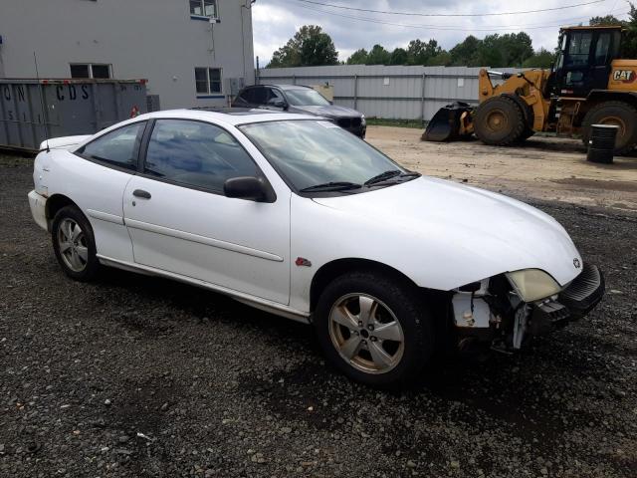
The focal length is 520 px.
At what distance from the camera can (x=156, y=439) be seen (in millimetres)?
2613

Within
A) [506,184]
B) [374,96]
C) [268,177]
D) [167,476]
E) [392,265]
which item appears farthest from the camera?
[374,96]

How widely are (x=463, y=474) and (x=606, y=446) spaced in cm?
78

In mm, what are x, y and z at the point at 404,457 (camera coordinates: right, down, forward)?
(415, 1054, 2504)

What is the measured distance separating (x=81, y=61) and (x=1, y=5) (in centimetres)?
271

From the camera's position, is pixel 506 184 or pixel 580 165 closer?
pixel 506 184

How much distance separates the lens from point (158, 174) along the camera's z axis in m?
3.86

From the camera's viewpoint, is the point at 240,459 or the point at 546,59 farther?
the point at 546,59

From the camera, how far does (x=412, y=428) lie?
8.90ft

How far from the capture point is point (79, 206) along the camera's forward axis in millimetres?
4336

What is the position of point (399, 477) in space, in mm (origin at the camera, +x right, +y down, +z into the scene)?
(372, 1093, 2379)

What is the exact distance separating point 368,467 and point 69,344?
7.40ft

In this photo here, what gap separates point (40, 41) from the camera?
15.6m

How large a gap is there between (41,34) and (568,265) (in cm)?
1714

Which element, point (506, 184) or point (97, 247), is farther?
point (506, 184)

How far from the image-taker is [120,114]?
12.1 metres

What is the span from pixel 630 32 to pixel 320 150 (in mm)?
24023

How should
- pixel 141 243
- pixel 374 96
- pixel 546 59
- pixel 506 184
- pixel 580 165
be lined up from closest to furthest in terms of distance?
pixel 141 243 < pixel 506 184 < pixel 580 165 < pixel 374 96 < pixel 546 59

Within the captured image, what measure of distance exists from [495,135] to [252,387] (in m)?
14.2

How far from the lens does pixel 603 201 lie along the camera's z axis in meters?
8.20

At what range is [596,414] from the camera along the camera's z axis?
2.83m

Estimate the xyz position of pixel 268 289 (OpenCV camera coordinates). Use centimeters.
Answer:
(-32, 32, 335)

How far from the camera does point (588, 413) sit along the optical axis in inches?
112
